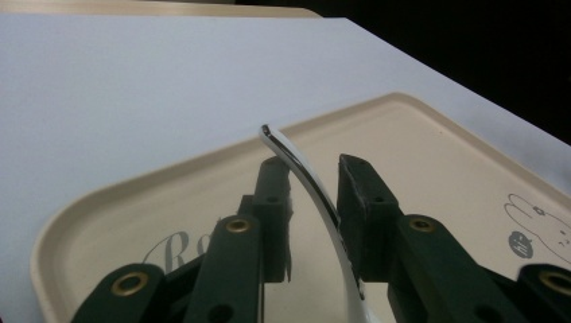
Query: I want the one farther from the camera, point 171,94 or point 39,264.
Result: Ranking point 171,94 and point 39,264 by depth, the farther comes out as point 171,94.
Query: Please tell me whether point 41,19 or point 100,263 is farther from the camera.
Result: From the camera's viewpoint, the farther of point 41,19 and point 100,263 is point 41,19.
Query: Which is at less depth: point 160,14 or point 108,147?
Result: From the camera's viewpoint, the closer of point 160,14 and point 108,147 is point 108,147.
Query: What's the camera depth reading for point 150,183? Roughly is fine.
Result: Point 150,183 appears at a camera distance of 6 in.
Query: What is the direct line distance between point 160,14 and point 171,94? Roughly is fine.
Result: The distance from point 160,14 to point 171,94 is 9 in.
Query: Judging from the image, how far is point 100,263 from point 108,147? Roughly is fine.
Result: Taking depth into account, point 100,263 and point 108,147 are 3 in apart.
